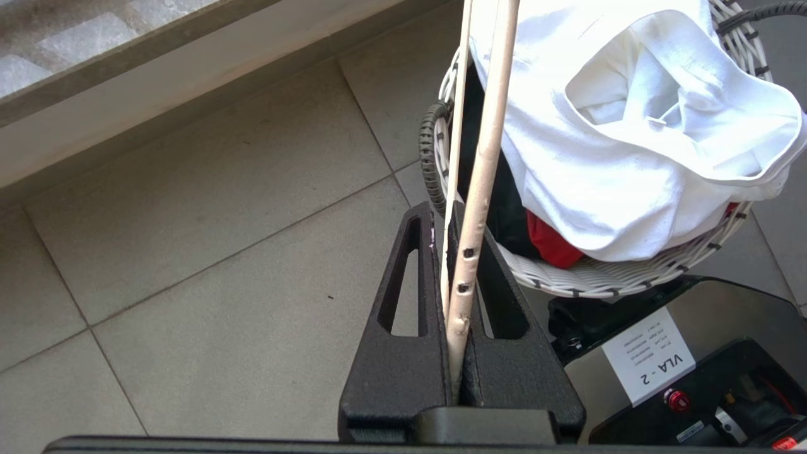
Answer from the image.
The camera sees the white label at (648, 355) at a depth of 549mm.
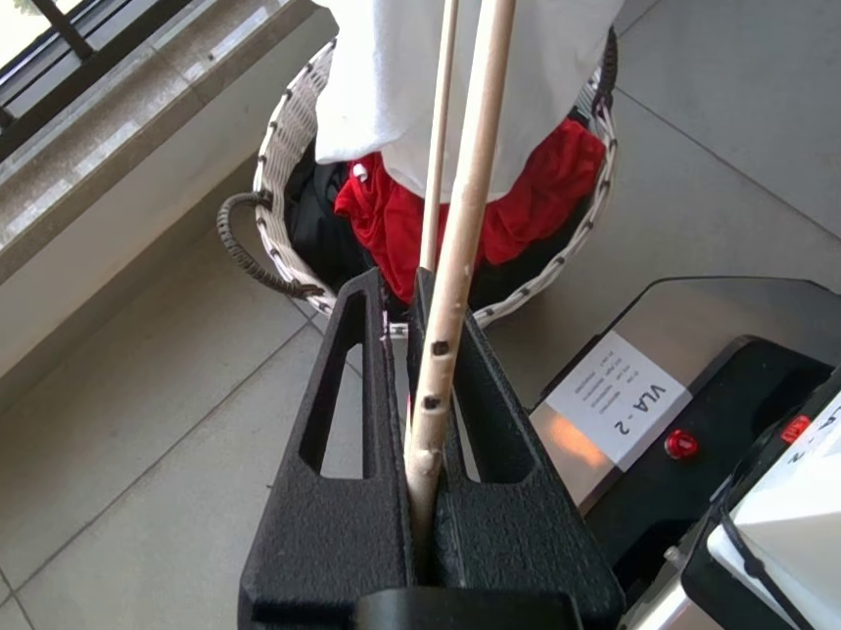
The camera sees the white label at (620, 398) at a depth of 650mm.
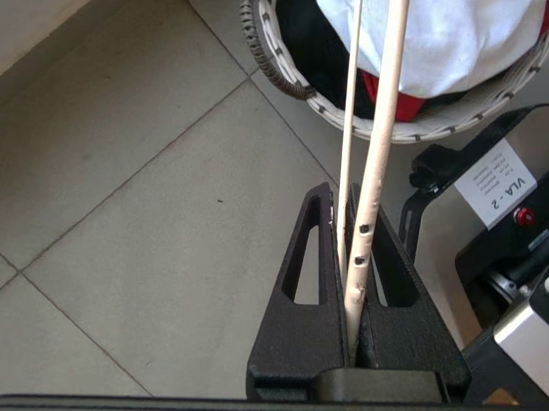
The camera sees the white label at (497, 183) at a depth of 572mm.
